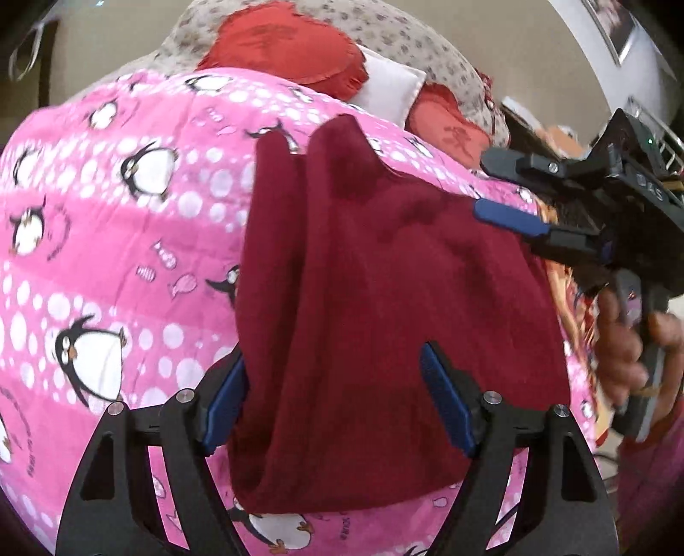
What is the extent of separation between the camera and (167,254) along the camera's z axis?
14.6 centimetres

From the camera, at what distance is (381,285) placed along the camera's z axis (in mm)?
168

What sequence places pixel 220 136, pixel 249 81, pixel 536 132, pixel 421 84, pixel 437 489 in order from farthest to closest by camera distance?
pixel 536 132 → pixel 421 84 → pixel 249 81 → pixel 220 136 → pixel 437 489

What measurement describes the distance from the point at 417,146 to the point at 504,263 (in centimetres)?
21.6

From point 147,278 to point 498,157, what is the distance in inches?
8.43

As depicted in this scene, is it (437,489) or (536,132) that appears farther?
(536,132)

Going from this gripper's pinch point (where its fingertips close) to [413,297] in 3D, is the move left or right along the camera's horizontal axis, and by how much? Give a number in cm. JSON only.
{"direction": "right", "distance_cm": 5.2}

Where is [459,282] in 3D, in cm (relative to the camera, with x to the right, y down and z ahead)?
(10.2, 0.2, 20.5)

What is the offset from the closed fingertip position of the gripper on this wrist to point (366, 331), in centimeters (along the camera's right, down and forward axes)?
(1.7, -0.4, 2.1)

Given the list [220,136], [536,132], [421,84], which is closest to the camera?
[220,136]

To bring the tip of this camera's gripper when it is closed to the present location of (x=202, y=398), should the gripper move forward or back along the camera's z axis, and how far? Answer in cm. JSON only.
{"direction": "back", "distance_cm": 5.8}

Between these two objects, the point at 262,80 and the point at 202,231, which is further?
the point at 262,80

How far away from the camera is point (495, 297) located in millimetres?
213

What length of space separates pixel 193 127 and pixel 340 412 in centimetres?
23.5

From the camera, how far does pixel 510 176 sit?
108 mm

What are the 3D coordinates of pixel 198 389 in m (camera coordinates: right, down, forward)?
(-0.049, 0.038, 0.076)

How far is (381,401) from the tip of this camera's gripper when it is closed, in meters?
0.045

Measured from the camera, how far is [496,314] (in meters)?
0.209

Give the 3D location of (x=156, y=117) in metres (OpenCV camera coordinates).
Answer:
(-0.157, -0.140, 0.154)

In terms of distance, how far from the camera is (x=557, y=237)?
0.141m

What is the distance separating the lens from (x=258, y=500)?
0.303 feet

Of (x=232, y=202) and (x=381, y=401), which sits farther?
(x=232, y=202)

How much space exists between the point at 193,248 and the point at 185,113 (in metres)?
0.132

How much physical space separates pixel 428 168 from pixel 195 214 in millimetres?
256

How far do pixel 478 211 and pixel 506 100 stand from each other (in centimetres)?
151.0

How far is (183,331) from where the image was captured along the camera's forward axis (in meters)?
0.132

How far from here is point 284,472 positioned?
3.96 inches
